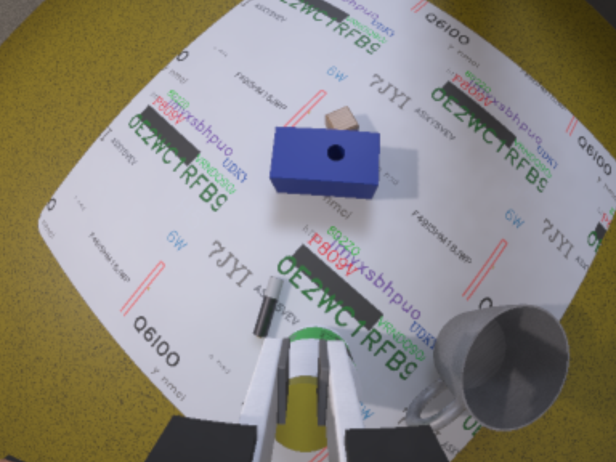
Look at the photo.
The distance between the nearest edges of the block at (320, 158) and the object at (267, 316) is 6cm.
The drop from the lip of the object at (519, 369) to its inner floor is 7cm.
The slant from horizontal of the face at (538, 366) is 85 degrees.
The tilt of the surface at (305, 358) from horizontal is 63 degrees.
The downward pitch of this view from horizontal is 80 degrees.
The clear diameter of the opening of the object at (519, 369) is 7cm.
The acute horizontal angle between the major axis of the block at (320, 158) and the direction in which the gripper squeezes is 3 degrees.
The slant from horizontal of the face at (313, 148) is 0 degrees.
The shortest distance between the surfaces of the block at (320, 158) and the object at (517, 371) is 10cm.
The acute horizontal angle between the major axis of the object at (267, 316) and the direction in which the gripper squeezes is 75 degrees.
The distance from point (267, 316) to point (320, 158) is 11cm.
